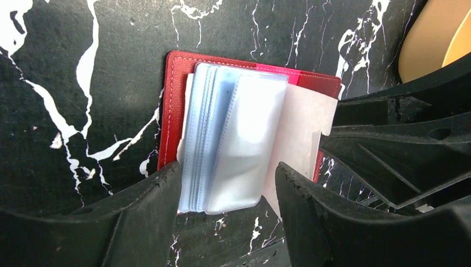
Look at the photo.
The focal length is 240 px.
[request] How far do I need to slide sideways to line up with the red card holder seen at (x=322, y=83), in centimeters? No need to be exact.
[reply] right: 8 cm
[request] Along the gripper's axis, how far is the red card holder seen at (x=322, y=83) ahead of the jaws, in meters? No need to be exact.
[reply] 0.07 m
